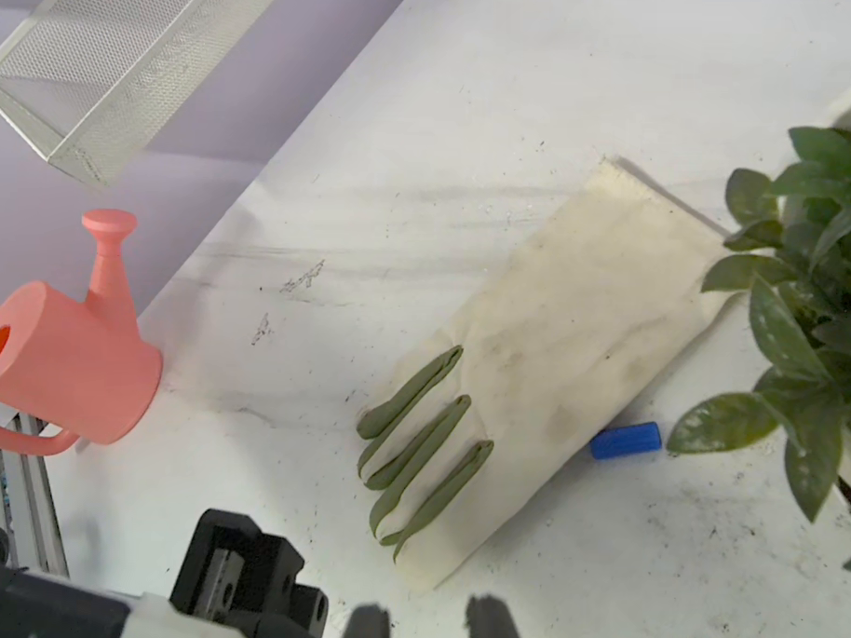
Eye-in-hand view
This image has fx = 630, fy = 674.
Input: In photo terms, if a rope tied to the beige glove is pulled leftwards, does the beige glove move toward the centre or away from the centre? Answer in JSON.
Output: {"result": "toward the centre"}
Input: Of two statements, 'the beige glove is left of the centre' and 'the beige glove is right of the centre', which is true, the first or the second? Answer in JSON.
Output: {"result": "the second"}
